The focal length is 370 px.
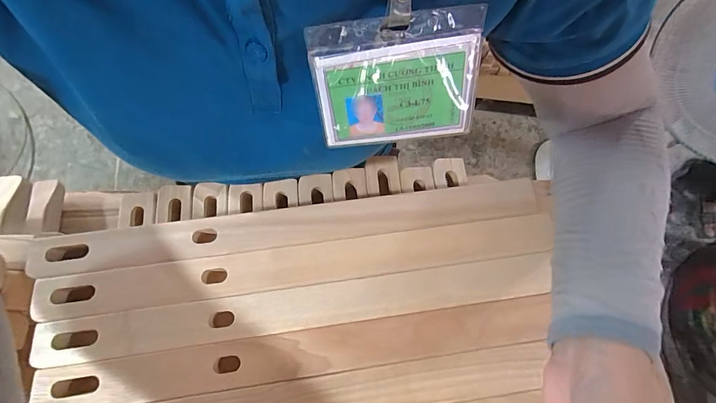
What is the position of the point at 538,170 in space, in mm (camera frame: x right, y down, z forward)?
(680, -118, 1393)

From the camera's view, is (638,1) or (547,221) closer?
(638,1)

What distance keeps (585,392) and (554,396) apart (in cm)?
2.4

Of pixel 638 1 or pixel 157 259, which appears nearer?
pixel 638 1

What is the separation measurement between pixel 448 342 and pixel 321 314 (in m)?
0.102

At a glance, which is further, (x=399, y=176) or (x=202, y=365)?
(x=399, y=176)

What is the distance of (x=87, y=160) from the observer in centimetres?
135.5

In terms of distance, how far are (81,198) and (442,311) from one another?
0.525m

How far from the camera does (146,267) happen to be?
0.301 meters

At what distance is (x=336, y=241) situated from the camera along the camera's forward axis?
0.313m

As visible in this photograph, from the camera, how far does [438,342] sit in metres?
0.289

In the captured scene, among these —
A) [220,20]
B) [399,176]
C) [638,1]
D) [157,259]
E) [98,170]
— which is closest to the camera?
[220,20]

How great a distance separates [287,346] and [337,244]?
89 millimetres

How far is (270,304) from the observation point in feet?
0.966

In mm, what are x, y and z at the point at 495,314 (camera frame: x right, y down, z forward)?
(112, 92, 301)

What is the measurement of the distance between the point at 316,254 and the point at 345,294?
0.041 m

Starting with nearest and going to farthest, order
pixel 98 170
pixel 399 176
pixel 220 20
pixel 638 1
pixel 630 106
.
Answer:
1. pixel 220 20
2. pixel 638 1
3. pixel 630 106
4. pixel 399 176
5. pixel 98 170

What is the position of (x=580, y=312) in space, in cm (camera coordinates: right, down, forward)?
(13.0, 6.5, 21.7)

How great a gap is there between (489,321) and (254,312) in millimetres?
189

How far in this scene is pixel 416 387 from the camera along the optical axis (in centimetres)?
27.8

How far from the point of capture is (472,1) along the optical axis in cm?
19.6

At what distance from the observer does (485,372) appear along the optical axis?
0.927 feet

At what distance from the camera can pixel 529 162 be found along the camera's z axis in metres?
1.401
